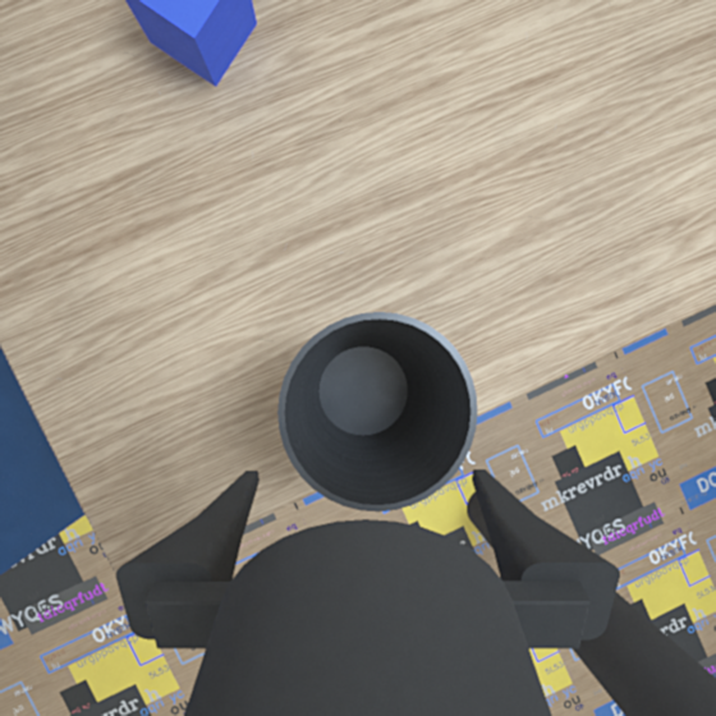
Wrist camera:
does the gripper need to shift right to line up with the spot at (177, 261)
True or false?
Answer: false
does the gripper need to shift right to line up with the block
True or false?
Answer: false
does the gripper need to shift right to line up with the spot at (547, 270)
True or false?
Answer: true
